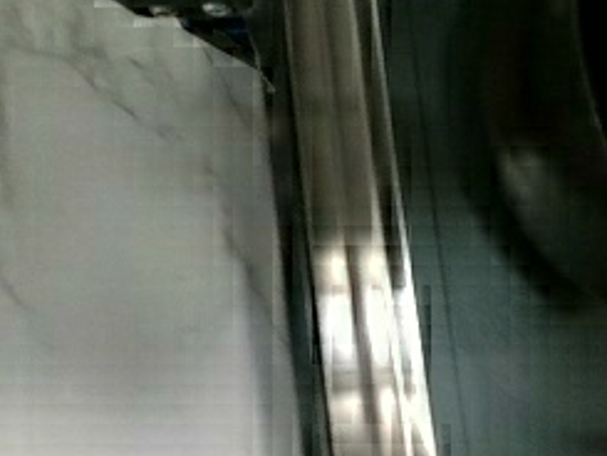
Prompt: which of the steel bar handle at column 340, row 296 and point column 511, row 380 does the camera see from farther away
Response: Point column 511, row 380.

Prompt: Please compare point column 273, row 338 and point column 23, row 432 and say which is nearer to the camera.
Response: Point column 23, row 432.

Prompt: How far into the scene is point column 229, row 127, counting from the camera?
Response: 263 millimetres.

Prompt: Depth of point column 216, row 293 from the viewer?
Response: 250 millimetres.

